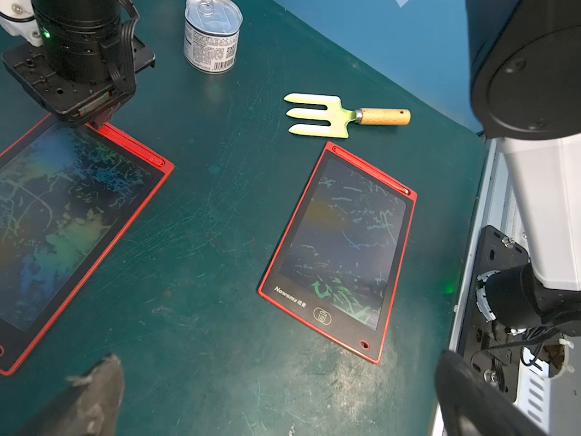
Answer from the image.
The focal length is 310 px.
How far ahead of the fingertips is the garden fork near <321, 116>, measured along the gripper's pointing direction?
Something like 37.5cm.
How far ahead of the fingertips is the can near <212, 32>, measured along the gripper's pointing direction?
Something like 35.8cm.
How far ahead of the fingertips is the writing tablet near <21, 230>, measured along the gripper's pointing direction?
Something like 17.5cm.
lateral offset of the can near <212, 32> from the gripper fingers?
For the can near <212, 32>: 8.1cm left.
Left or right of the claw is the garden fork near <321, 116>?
The answer is right.
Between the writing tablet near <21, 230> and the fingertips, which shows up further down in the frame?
The fingertips are further down in the frame.
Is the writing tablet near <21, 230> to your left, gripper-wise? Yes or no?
Yes.
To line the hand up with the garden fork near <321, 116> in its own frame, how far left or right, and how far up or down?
You'd move 6.1cm right and 3.8cm down.
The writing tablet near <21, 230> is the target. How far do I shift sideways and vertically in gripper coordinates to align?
You'd move 23.5cm left and 7.9cm down.
